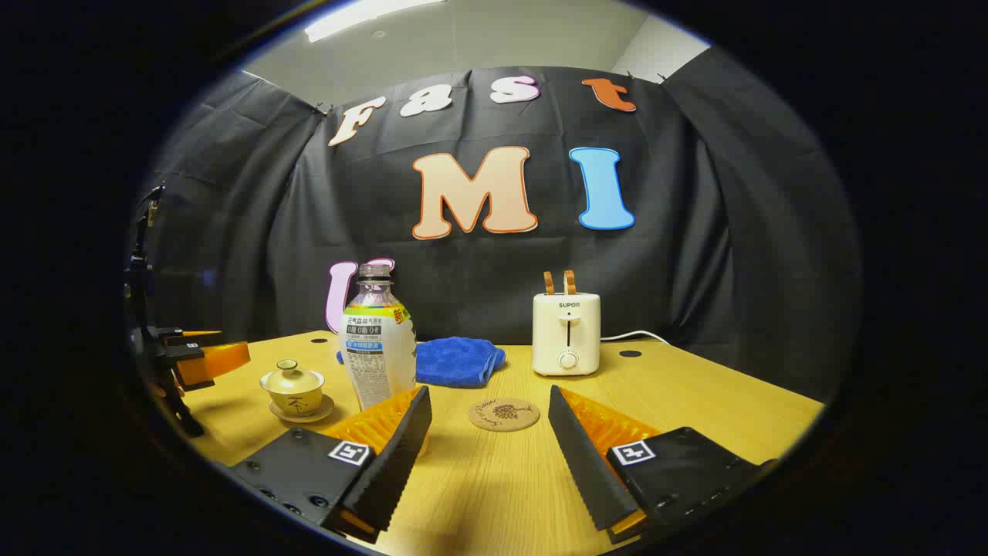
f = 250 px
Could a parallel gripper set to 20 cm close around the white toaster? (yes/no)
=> Yes
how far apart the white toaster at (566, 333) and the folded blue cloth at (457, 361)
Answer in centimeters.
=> 22.0 cm
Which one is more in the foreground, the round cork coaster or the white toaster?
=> The round cork coaster, it seems.
